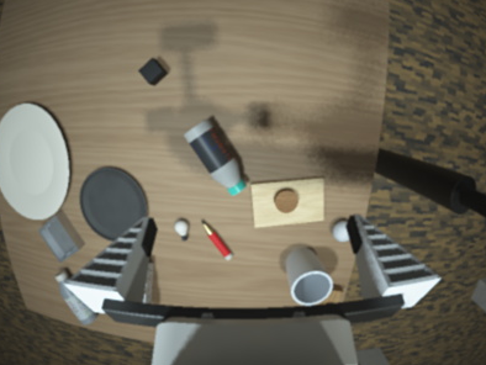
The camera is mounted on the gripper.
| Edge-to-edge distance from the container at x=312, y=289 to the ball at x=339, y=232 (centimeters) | 4.7 |
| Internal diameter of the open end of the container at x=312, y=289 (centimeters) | 6.2 |
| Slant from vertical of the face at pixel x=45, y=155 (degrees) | 89 |
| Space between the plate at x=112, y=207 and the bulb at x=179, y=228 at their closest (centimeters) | 5.4 |
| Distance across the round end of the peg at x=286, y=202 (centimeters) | 3.9 |
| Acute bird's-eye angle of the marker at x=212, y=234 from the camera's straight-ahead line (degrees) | 31 |
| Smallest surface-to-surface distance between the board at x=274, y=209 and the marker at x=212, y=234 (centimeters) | 6.4 |
